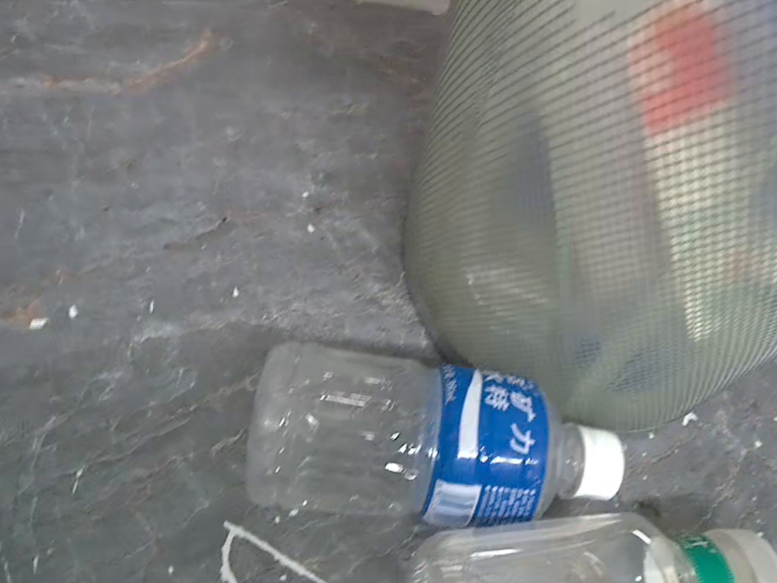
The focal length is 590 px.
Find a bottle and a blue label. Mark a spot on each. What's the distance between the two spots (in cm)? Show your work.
Bottle: pixel (377, 435), depth ≈ 22.8 cm
Blue label: pixel (493, 431), depth ≈ 23.6 cm
Difference in the image plane ≈ 4.6 cm
Depth difference = 23.6 − 22.8 = 0.8 cm
Straight-line distance = √(difference in the image plane² + depth difference²) = √(4.6² + 0.8²) = 4.7 cm
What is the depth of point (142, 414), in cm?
26.4
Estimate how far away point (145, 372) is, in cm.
27.4
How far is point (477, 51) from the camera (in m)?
0.223
